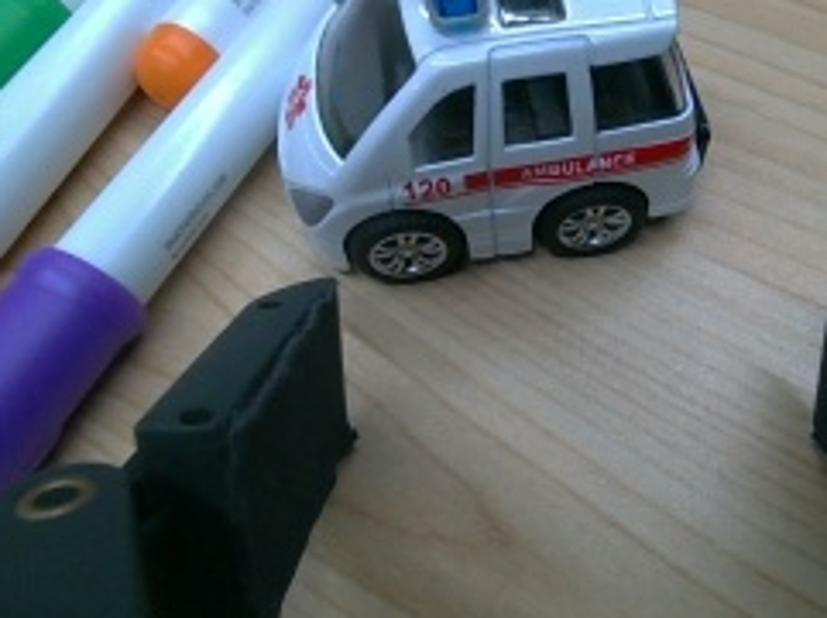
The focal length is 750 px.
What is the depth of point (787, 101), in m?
0.14
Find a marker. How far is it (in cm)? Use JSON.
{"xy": [231, 5], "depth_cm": 12.7}
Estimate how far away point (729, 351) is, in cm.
11.1
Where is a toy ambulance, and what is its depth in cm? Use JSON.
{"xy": [495, 128], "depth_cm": 9.3}
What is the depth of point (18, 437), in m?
0.09
